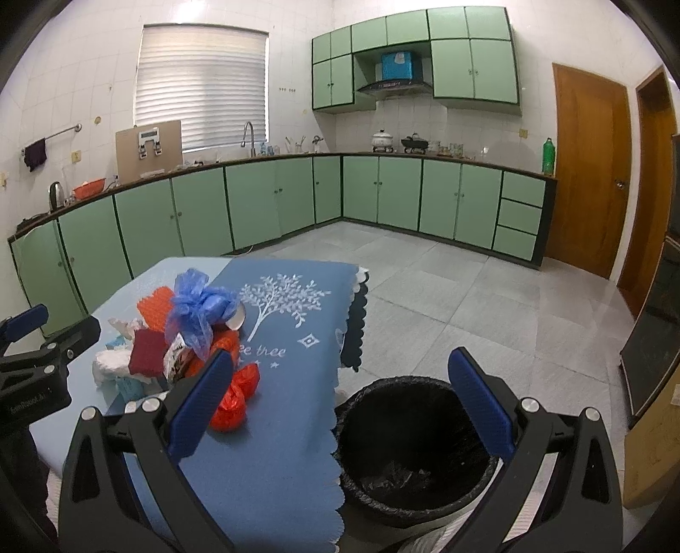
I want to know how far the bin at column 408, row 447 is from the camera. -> About 56.5 centimetres
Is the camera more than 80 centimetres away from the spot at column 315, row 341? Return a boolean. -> False
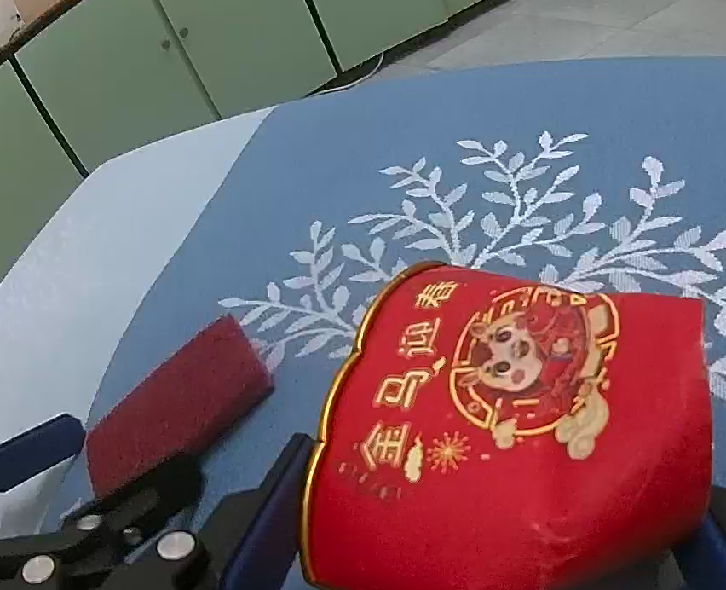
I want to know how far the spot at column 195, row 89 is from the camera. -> About 145.0 centimetres
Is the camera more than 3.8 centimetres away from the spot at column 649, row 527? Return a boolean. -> True
